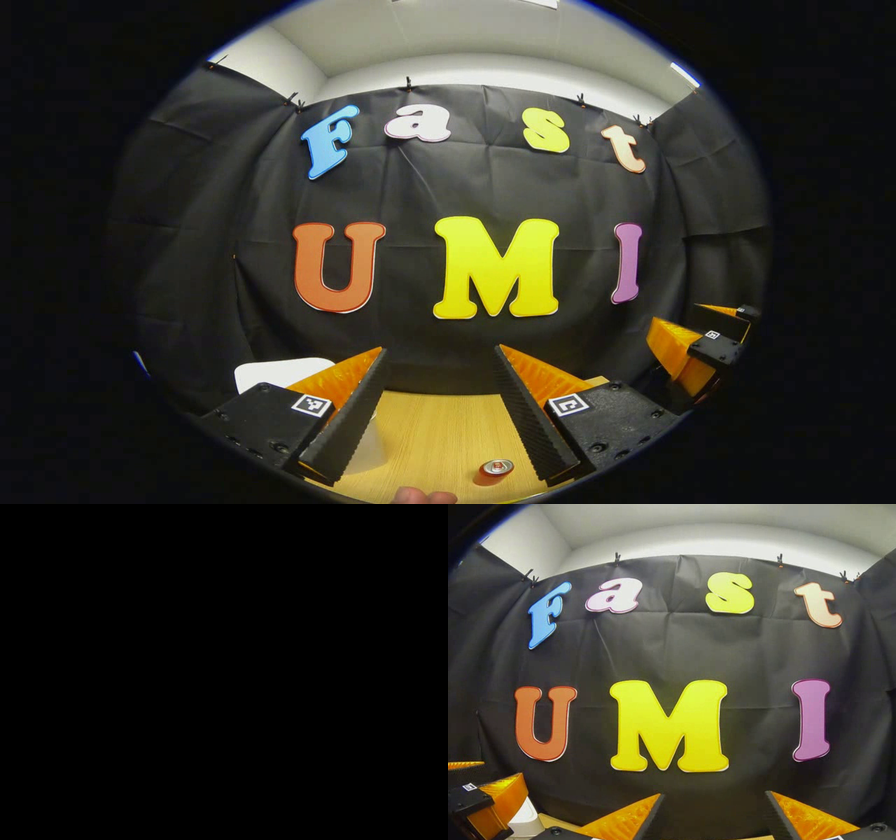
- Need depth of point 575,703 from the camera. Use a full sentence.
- The range from the camera to point 575,703 is 23.9 inches.
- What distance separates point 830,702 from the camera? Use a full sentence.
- Point 830,702 has a depth from the camera of 21.9 inches.
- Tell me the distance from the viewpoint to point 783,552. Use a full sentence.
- The camera sees point 783,552 at a depth of 36.6 inches.
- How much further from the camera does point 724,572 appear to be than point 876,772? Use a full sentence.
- The distance from the camera to point 724,572 minus the distance to point 876,772 comes out to 16.4 inches.
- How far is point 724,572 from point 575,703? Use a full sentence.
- Measured in 3D, the distance from point 724,572 to point 575,703 is 33.6 inches.
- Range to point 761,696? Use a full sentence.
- Seen from the camera, point 761,696 lies at a depth of 22.9 inches.
